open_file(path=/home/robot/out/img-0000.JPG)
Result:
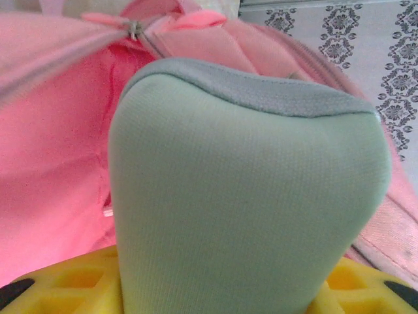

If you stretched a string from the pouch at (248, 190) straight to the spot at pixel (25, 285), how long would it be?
6 centimetres

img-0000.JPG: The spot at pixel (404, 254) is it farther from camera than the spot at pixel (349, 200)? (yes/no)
yes

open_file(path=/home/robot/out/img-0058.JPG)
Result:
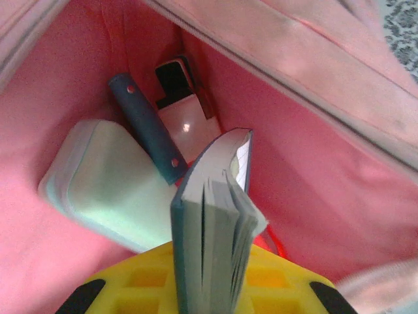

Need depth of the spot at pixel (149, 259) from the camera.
7 centimetres

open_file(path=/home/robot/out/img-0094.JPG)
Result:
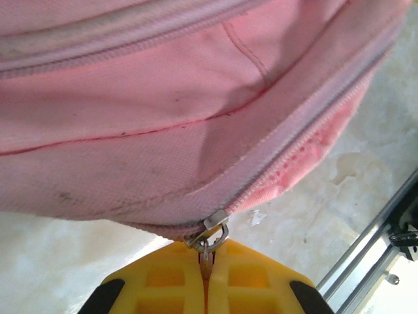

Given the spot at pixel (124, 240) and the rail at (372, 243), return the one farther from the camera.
the rail at (372, 243)

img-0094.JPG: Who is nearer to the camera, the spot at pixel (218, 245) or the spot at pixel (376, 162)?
the spot at pixel (218, 245)

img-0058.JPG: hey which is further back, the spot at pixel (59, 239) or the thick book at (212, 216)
the spot at pixel (59, 239)

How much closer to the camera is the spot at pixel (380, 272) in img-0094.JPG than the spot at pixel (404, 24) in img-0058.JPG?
15 centimetres

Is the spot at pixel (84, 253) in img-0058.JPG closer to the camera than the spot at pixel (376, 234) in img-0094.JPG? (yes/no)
yes

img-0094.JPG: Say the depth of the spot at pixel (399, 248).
29 centimetres

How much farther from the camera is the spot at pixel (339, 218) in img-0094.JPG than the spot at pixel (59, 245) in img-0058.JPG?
6 centimetres

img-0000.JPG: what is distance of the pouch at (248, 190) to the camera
5 centimetres

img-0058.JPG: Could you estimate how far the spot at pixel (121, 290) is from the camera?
6 centimetres

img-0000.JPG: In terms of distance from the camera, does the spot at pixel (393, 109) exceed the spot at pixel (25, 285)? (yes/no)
yes

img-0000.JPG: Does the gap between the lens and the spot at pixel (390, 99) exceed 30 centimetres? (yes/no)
yes

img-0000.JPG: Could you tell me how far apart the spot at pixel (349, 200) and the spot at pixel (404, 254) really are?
14 centimetres

